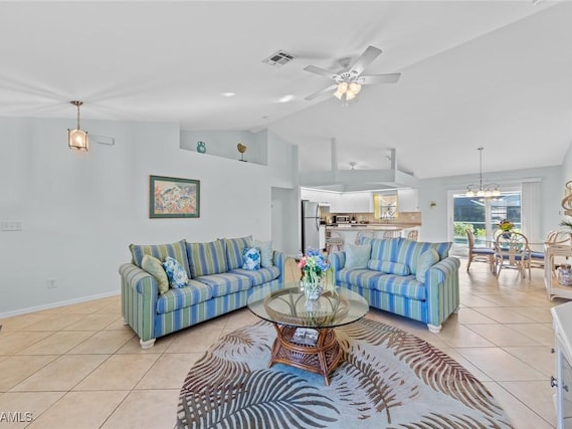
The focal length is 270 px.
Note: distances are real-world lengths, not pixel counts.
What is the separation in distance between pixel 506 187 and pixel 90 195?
9.20m

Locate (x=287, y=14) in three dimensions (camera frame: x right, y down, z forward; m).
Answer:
(0.00, -1.60, 2.14)

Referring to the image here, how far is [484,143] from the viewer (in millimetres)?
5581

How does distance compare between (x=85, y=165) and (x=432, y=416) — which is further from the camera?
(x=85, y=165)

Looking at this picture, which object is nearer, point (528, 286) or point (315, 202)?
point (528, 286)

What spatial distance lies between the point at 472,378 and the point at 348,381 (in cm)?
98

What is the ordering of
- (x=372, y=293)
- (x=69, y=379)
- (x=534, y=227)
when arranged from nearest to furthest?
(x=69, y=379) → (x=372, y=293) → (x=534, y=227)

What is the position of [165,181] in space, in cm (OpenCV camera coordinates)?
(-211, -58, 464)

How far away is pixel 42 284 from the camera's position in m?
3.59

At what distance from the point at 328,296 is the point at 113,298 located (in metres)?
3.38

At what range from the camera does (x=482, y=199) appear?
7437 mm

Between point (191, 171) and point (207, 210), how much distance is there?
2.66 feet

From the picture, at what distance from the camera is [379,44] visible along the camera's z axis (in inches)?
114

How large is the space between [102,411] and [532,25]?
16.8ft

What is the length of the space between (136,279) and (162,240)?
215 cm

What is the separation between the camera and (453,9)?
2.36m

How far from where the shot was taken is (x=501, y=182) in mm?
6978

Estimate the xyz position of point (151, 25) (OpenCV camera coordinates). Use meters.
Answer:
(-1.02, -1.43, 2.01)

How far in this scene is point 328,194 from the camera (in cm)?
911

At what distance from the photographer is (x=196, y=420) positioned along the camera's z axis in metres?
1.69

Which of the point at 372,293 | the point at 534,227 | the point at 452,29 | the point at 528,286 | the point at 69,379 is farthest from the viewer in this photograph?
the point at 534,227

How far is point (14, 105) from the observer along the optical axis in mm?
3049

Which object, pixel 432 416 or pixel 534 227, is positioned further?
pixel 534 227
